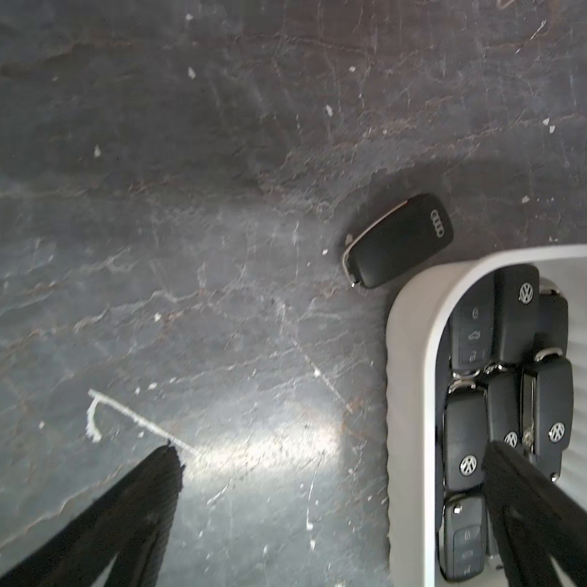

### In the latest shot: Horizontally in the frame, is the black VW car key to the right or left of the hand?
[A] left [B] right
B

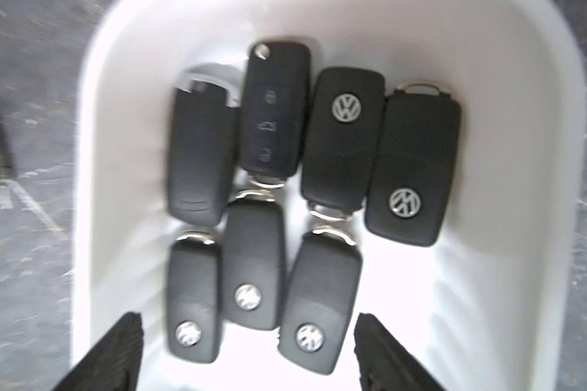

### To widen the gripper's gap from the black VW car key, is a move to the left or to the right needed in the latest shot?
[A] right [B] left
A

